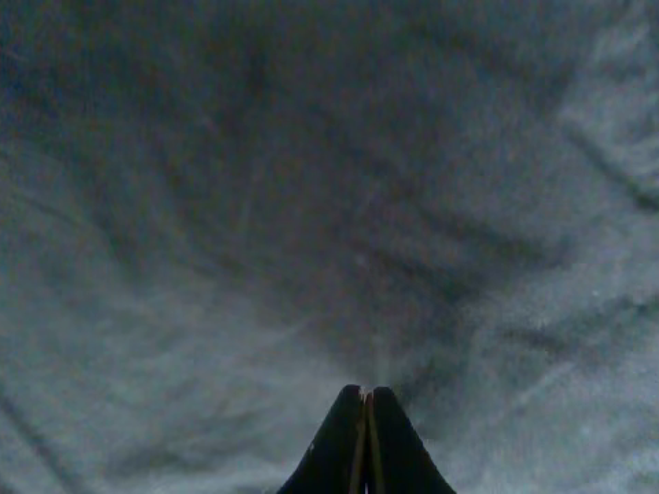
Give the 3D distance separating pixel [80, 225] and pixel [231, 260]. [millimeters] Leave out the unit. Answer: 45
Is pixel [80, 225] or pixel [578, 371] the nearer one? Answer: pixel [578, 371]
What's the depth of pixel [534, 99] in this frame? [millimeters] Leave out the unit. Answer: 92
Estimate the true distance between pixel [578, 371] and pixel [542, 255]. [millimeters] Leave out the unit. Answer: 31
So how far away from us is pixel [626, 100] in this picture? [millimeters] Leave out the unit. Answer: 87
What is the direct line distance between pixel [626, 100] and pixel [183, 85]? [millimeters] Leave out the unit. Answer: 100
